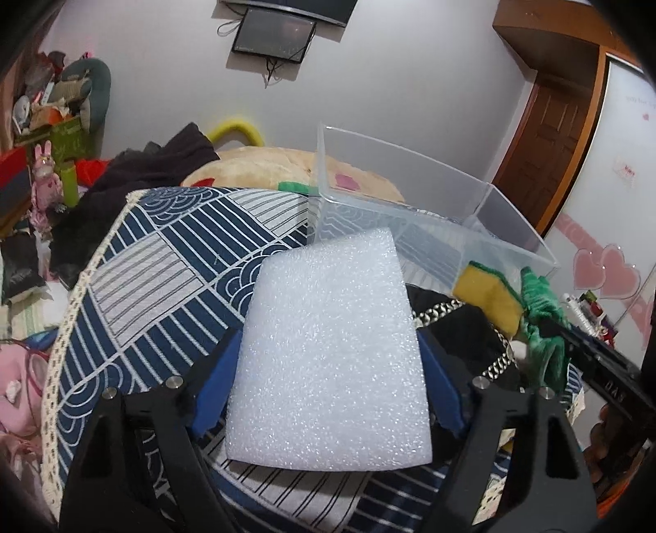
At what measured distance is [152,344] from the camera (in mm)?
111

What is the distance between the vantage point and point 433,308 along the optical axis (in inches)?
4.54

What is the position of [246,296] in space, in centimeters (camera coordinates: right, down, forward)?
(-5.3, 2.0, 15.6)

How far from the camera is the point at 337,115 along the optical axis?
4.401ft

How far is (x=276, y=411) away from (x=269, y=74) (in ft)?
5.004

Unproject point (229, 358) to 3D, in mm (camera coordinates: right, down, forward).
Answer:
(-38, 36, 87)

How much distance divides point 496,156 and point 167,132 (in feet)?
8.436

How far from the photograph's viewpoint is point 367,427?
0.066 metres

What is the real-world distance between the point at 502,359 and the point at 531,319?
0.255 feet

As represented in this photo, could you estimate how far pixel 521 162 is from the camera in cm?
153.6

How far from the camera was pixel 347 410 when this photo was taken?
0.235 ft

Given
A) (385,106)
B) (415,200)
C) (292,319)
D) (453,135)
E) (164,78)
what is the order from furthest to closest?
1. (453,135)
2. (385,106)
3. (164,78)
4. (415,200)
5. (292,319)

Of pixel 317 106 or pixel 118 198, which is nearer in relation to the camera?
pixel 118 198

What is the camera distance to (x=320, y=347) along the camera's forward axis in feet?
0.299

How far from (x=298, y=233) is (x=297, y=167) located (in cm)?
51.7

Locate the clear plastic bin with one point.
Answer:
[410,181]

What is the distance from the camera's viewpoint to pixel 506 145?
164.9cm

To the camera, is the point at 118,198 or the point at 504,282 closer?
the point at 504,282
